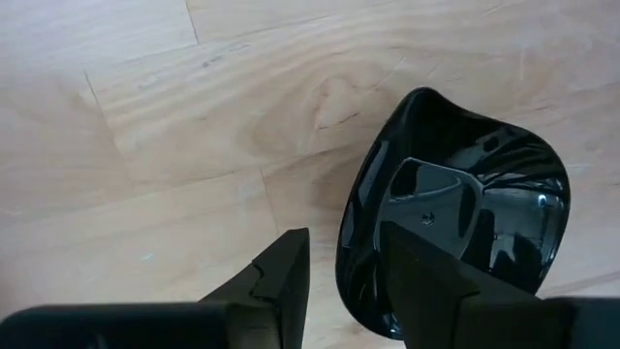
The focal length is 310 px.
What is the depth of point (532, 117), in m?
0.13
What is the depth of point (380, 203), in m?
0.11
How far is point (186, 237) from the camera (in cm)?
12.8
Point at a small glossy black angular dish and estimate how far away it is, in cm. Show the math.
Pixel: (461, 180)
Opposite edges: (352, 189), (547, 272)
Span in the image = √((547 − 352)² + (272 − 189)²) = 212 px
Real span ≈ 7.8 cm
Distance = focal length × real span ÷ span in the image = 310 × 7.8 ÷ 212 = 11.4 cm
